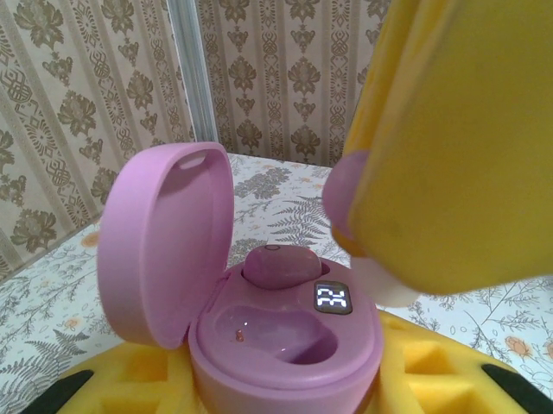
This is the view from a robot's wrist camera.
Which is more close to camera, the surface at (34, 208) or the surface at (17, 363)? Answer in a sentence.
It's the surface at (17, 363).
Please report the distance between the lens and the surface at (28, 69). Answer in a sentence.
That's 46.8cm.
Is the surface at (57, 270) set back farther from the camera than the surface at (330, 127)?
no
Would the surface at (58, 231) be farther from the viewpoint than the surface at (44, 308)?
yes
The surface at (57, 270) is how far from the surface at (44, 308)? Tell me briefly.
Roughly 7.0cm.
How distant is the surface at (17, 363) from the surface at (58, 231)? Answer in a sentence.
It's about 25.3cm.
